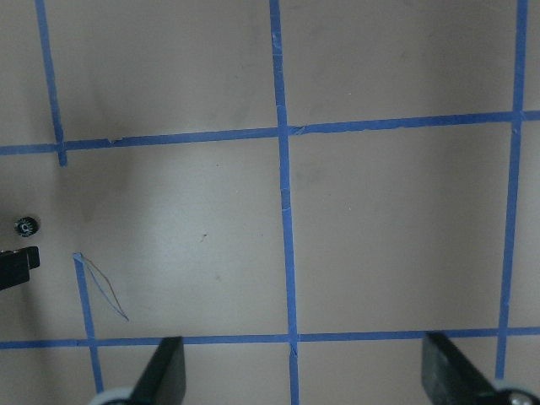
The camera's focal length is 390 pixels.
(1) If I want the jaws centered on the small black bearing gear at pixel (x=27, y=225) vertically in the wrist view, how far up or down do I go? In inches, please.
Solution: Up by 0.2 inches.
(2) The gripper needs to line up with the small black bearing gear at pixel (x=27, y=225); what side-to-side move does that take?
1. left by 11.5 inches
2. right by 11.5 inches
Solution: 1
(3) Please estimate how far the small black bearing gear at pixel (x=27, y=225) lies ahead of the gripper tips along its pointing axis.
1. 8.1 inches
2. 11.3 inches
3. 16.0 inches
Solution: 2
